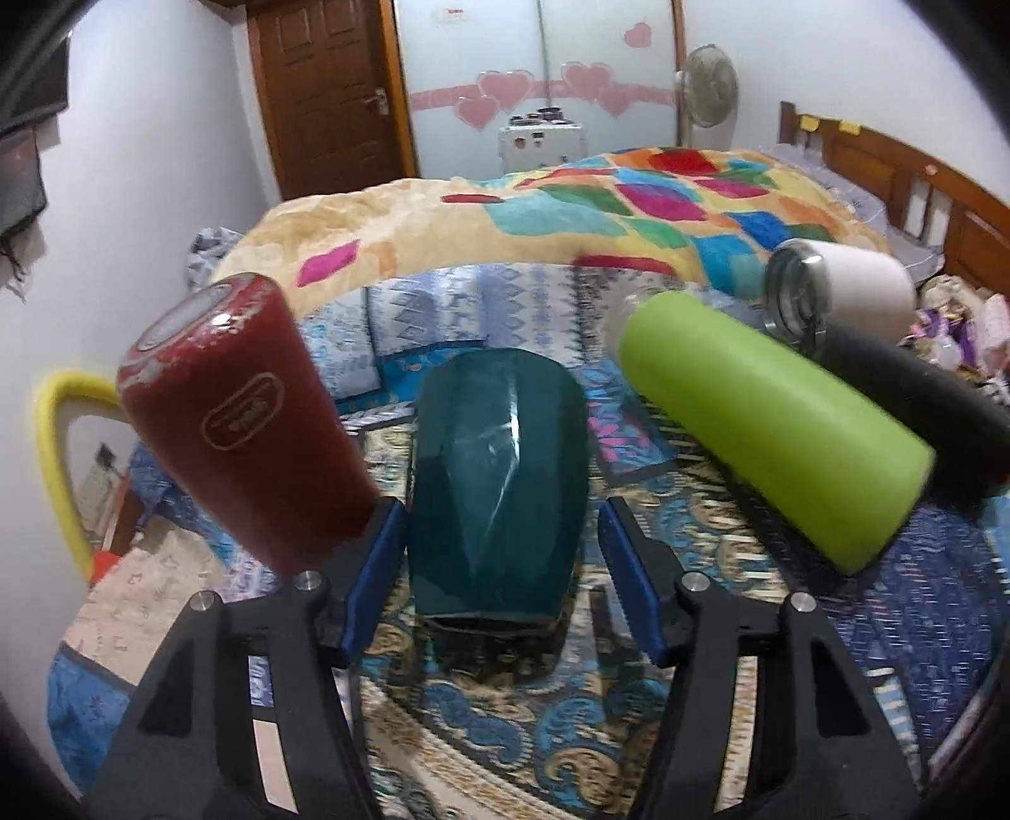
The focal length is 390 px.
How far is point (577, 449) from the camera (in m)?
0.13
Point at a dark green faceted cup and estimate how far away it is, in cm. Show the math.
Location: (499, 439)
Endpoints: (413, 485), (587, 495)
Apparent size = sqrt((587 - 413)^2 + (495 - 485)^2) = 174 px
True size: about 5.5 cm
Distance from the camera = focal length * true size / apparent size = 390 * 5.5 / 174 = 12.3 cm
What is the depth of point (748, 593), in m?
0.12
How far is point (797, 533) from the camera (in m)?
0.14
